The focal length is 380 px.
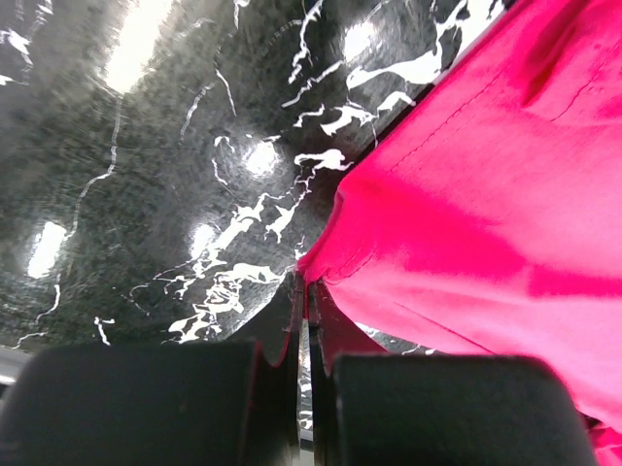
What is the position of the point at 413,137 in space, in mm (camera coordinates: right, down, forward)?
(40, -39, 150)

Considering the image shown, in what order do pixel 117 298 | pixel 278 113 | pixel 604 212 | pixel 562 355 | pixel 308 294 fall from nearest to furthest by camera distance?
pixel 308 294, pixel 278 113, pixel 604 212, pixel 117 298, pixel 562 355

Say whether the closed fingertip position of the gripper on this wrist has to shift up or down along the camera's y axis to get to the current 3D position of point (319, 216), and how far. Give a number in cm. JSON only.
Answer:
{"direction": "up", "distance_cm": 2.9}

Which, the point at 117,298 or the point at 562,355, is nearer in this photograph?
the point at 117,298

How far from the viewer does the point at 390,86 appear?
138mm

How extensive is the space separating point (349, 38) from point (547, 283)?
17.2 centimetres

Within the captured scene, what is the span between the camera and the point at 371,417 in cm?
3.0

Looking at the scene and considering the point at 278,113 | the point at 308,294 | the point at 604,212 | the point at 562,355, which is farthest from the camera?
the point at 562,355

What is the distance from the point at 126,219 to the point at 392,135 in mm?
125

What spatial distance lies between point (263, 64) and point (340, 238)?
3.13 inches

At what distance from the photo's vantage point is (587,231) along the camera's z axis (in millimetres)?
187

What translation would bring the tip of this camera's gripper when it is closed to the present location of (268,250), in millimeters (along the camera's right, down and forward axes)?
(-20, -12, 42)

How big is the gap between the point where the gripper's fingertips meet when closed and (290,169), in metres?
0.049

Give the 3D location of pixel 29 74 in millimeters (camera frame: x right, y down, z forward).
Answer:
(-98, -56, 130)

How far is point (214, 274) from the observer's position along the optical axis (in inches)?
7.94

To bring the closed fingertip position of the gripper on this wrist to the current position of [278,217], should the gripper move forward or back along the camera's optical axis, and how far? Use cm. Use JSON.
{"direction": "forward", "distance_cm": 2.8}

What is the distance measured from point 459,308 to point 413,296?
3.1 centimetres

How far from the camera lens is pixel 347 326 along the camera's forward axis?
92 millimetres

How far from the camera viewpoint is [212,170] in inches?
6.26

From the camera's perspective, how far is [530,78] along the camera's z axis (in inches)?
5.14

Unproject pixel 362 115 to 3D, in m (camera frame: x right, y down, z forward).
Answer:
(0.019, -0.047, 0.145)

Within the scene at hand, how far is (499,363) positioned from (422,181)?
14.0 cm

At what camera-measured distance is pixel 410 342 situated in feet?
0.799

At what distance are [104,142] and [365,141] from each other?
0.340ft

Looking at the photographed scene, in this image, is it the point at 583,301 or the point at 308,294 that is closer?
the point at 308,294

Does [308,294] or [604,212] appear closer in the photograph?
[308,294]

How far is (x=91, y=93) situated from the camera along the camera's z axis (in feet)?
0.444
